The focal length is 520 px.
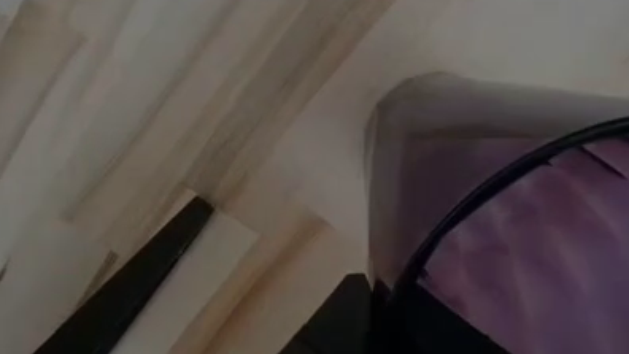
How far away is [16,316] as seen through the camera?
0.841 ft

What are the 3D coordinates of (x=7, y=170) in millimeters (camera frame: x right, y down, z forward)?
(-136, -3, 232)

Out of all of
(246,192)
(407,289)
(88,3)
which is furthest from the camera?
(246,192)

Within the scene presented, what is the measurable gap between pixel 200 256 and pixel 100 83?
0.289ft

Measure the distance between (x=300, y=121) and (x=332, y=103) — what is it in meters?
0.016

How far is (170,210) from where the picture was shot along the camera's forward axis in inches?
9.40

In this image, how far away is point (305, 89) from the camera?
22.1 cm

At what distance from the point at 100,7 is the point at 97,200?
8.3 cm

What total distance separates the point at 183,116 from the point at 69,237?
82 mm

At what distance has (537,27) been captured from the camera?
213mm

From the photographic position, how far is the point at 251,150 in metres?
0.229

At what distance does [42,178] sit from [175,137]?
0.064m

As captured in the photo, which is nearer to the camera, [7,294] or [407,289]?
[407,289]

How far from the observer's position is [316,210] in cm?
23.9

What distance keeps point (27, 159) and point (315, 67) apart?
0.132 metres

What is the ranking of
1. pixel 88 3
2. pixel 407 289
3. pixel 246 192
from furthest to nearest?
pixel 246 192 → pixel 88 3 → pixel 407 289

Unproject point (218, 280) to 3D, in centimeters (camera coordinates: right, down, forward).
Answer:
(-4.7, 5.1, 25.0)

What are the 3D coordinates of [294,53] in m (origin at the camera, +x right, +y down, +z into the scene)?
(-0.008, -0.051, 0.216)

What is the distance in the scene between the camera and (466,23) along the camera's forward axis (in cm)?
21.3

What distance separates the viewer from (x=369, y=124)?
226mm

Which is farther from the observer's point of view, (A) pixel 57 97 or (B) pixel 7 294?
(B) pixel 7 294

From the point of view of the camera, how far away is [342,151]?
0.230 metres
